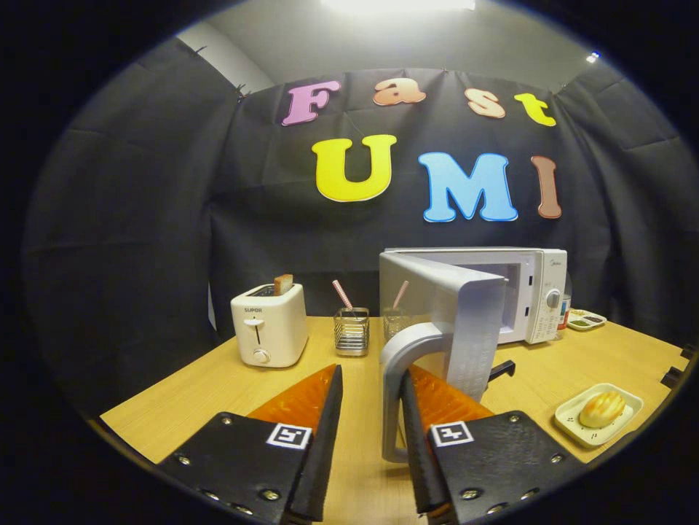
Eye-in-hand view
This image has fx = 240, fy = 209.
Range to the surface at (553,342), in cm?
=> The depth is 38cm.
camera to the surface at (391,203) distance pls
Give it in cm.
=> The surface at (391,203) sits about 76cm away.
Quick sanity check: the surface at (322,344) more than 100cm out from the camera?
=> No
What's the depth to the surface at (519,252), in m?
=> 0.39m.
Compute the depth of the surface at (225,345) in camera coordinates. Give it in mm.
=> 515mm from the camera.
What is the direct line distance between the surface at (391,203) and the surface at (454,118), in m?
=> That's roughly 0.51m.
